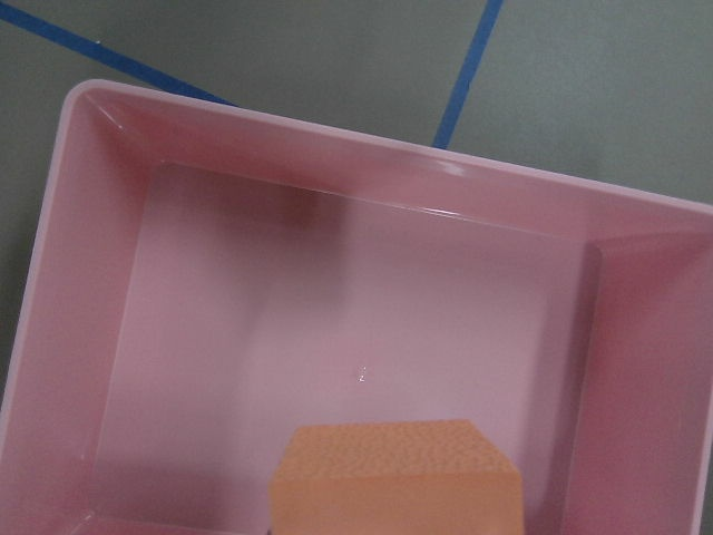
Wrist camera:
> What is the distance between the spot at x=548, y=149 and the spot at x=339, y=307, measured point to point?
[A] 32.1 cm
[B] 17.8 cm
B
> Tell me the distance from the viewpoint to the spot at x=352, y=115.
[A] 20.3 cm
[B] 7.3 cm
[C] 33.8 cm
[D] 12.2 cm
C
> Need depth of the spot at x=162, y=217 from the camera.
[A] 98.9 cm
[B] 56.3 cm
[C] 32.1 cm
C
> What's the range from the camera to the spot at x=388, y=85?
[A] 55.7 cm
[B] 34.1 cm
B
